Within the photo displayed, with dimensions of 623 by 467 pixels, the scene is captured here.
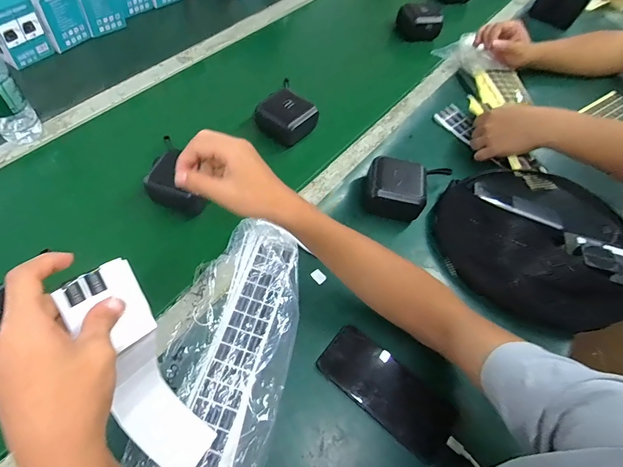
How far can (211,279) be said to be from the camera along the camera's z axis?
466 millimetres

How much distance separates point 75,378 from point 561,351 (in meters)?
0.572

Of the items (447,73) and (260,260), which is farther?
(447,73)

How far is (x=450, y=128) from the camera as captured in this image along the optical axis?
0.747 m

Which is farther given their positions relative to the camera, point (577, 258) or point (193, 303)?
point (577, 258)

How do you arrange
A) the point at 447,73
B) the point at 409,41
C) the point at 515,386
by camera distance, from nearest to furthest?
the point at 515,386, the point at 447,73, the point at 409,41

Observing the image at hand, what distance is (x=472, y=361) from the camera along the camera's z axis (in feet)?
1.275

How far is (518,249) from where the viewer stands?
531mm

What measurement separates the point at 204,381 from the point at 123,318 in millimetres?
171

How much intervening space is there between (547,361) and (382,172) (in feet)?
1.081

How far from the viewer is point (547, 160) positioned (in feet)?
2.183

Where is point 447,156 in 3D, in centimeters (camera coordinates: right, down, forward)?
(24.8, -14.4, 69.9)

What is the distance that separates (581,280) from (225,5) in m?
1.029

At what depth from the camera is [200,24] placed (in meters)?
0.962

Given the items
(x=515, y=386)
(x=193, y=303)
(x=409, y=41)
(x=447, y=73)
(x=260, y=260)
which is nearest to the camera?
(x=515, y=386)

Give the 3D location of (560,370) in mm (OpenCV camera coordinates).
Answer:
(202, 112, 318)

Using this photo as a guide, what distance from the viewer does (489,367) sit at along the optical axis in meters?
0.350

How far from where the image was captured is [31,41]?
25.66 inches

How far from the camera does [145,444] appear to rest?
0.340 meters

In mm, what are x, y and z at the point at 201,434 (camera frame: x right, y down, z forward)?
(-120, 217, 372)

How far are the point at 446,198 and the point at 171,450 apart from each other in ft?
1.678

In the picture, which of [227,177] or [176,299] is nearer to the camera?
[227,177]

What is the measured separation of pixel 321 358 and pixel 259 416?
10.2cm
